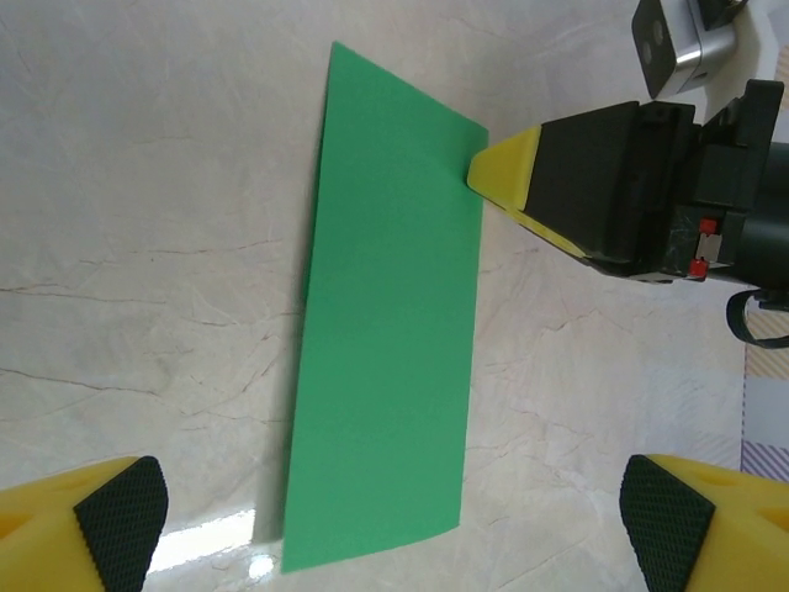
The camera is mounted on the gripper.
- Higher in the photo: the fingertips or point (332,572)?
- The fingertips.
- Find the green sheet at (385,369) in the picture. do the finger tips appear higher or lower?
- Lower.
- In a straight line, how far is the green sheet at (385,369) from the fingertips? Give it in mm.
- 103 mm.
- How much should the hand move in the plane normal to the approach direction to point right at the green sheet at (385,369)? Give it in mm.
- Left 1 mm, down 39 mm.
